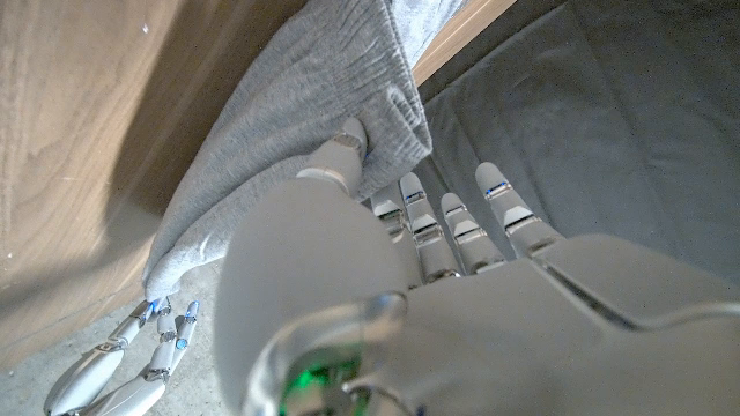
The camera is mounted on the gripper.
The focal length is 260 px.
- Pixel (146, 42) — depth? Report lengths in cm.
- 16.0 cm
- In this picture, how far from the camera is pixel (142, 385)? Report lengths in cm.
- 30.7 cm
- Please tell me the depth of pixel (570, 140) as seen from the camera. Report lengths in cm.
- 61.8 cm
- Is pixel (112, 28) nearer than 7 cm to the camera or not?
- no
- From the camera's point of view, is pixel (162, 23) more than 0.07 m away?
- yes
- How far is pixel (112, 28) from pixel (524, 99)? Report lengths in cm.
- 73.5 cm
